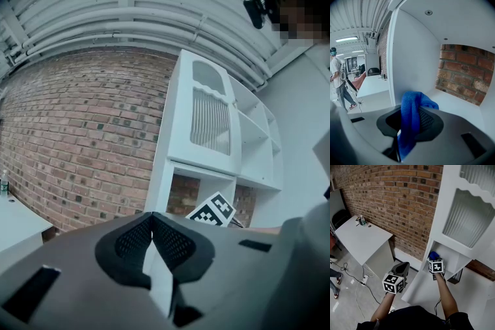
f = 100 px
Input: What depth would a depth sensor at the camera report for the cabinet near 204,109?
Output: 13.1 inches.
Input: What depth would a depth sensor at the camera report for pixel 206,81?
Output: 14.1 inches.
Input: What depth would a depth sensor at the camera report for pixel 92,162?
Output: 19.1 inches.
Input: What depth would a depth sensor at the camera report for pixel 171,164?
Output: 11.3 inches.
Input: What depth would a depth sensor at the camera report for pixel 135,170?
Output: 21.7 inches.
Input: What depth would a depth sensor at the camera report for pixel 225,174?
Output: 13.3 inches.
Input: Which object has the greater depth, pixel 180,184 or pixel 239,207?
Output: Pixel 239,207.
